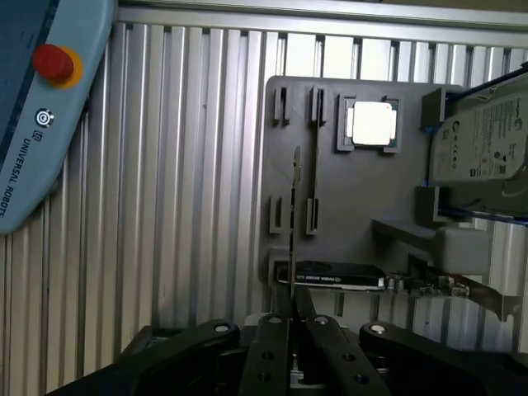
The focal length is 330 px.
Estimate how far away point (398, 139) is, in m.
0.325
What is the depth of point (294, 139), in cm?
33.5
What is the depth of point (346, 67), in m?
0.339
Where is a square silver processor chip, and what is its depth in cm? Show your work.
Location: (371, 120)
Edge pixels: (346, 122), (395, 124)
Size in the image = sqrt((395 - 346)^2 + (124 - 122)^2) = 49 px
Real size ≈ 5.0 cm
Depth = focal length * real size / size in the image = 330 * 5.0 / 49 = 33.7 cm
